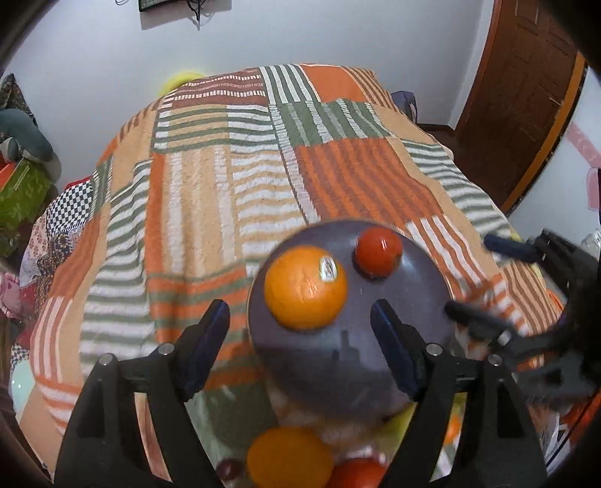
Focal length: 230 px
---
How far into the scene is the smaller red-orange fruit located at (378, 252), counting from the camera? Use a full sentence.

The image puts the smaller red-orange fruit located at (378, 252) at a depth of 19.6 cm.

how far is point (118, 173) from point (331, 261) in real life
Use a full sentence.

Taking depth into account, point (331, 261) and point (118, 173) are 36.2 cm apart.

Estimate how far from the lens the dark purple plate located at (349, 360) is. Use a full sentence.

Along the camera's viewing axis, the dark purple plate located at (349, 360) is 17.6 cm out.

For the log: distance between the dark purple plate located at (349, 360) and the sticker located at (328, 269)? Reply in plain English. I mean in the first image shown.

Straight-line distance, the dark purple plate located at (349, 360) to the sticker located at (328, 269): 8.4 cm.

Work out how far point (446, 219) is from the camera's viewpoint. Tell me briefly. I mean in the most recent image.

The camera is separated from point (446, 219) by 26.5 cm.

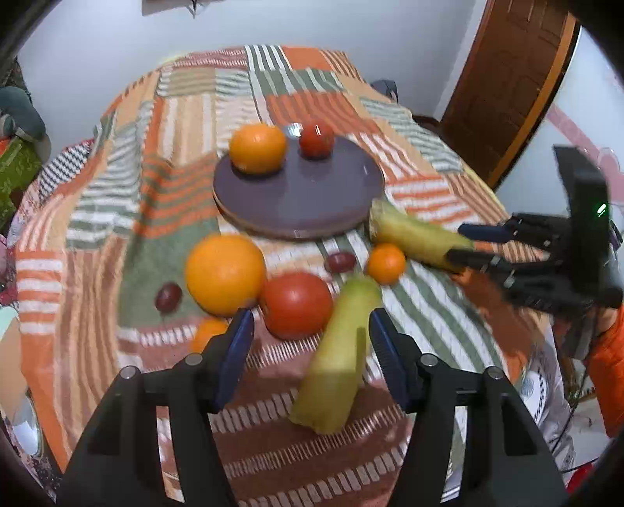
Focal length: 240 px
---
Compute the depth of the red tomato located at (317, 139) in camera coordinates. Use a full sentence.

Seen from the camera, the red tomato located at (317, 139) lies at a depth of 26.5 cm.

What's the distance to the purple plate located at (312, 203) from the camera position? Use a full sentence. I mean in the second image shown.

The z-distance from the camera to the purple plate located at (312, 203) is 24.5 cm.

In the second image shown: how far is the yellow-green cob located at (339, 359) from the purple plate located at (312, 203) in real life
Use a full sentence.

A straight line from the purple plate located at (312, 203) to the yellow-green cob located at (339, 359) would be 16.2 cm long.

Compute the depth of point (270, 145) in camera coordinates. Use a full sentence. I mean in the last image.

As far as I can tell, point (270, 145) is 23.3 cm from the camera.

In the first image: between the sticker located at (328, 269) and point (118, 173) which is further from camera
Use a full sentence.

Between the sticker located at (328, 269) and point (118, 173), the one lying at greater depth is point (118, 173).

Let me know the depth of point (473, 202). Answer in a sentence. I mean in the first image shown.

The distance from the camera to point (473, 202) comes out to 29.3 cm.

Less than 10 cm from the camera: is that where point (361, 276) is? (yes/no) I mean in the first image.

no

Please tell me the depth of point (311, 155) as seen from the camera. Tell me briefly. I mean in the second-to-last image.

The depth of point (311, 155) is 32.6 cm.

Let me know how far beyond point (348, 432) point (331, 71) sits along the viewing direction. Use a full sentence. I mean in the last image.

The additional distance from the camera to point (331, 71), beyond point (348, 432), is 35.9 cm.

